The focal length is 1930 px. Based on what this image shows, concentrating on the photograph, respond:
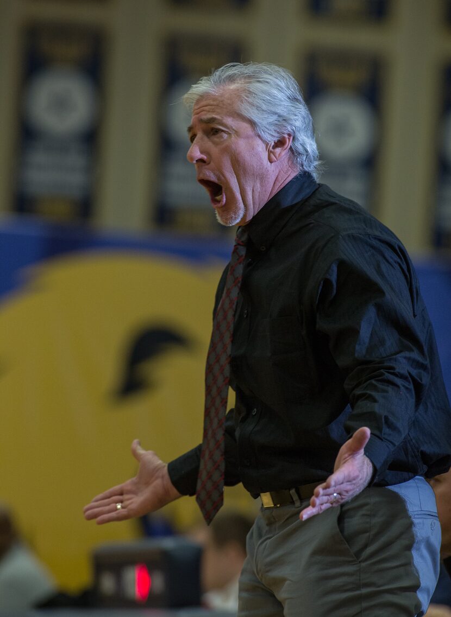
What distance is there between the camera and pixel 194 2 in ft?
64.0

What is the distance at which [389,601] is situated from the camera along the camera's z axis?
3324 millimetres

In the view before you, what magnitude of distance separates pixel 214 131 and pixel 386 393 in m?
0.98

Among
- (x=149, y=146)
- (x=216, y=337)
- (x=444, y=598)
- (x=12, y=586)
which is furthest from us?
(x=149, y=146)

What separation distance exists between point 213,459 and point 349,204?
1.98ft

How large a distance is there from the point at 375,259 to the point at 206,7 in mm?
16213

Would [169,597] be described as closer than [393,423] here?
No

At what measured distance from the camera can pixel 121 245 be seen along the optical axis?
1136 centimetres

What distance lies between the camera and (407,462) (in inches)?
137

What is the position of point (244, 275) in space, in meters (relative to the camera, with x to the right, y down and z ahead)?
(0.04, -0.07, 3.96)

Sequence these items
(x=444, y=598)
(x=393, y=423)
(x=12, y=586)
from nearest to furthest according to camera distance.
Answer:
1. (x=393, y=423)
2. (x=444, y=598)
3. (x=12, y=586)

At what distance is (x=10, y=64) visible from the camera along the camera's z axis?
61.6 feet

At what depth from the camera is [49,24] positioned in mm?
18953

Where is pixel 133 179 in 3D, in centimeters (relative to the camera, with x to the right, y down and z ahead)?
(-91, -128, 1906)

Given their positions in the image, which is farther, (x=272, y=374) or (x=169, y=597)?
(x=169, y=597)

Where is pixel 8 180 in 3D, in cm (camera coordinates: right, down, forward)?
(-209, -123, 1858)

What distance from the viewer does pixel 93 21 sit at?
1917cm

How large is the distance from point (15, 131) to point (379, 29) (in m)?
3.93

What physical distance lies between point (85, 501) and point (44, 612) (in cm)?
270

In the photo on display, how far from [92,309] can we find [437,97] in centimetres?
920

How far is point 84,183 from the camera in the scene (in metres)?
18.9

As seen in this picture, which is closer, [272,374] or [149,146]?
[272,374]

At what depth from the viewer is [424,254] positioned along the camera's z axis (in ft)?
61.8
